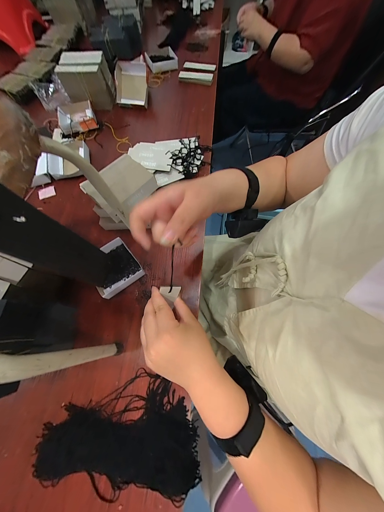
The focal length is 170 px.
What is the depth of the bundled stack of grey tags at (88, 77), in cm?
56.9
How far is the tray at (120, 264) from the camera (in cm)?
39.0
